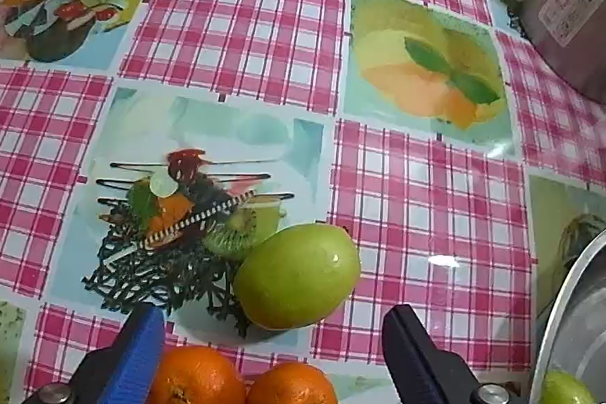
> For my lab report, what is the width of the green apple (cm)? Round it.
5
> What's the camera depth reading for the green apple (cm)? Round it.
16
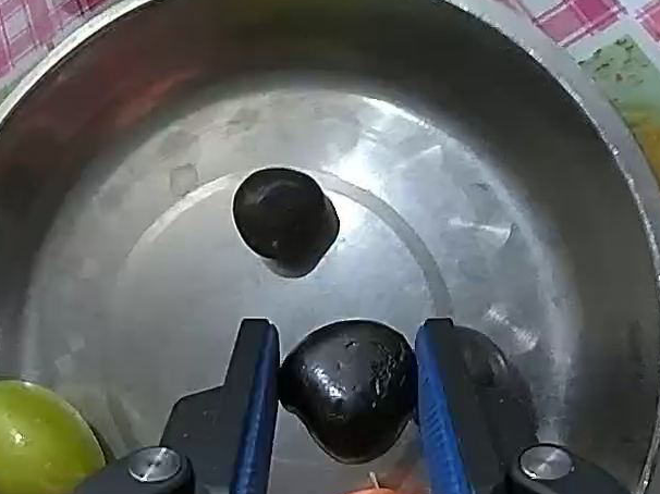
> What's the camera depth reading for the dark plum (cm)? Round it.
11
